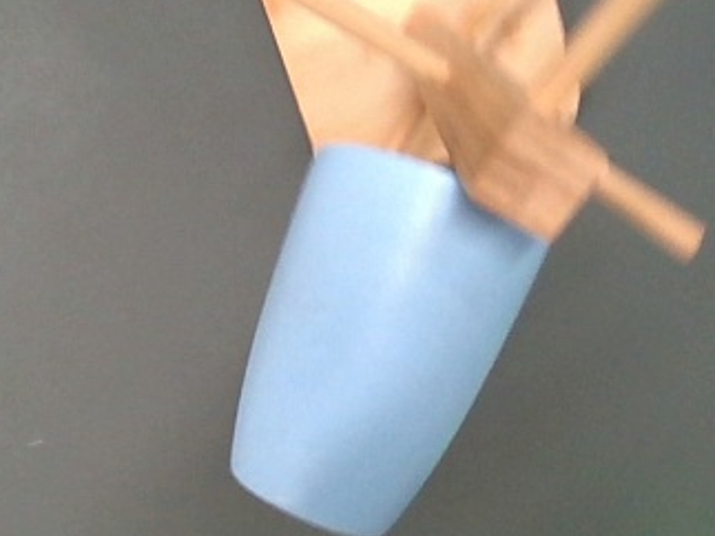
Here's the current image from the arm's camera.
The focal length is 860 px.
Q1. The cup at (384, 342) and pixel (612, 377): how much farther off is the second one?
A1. 0.373 meters

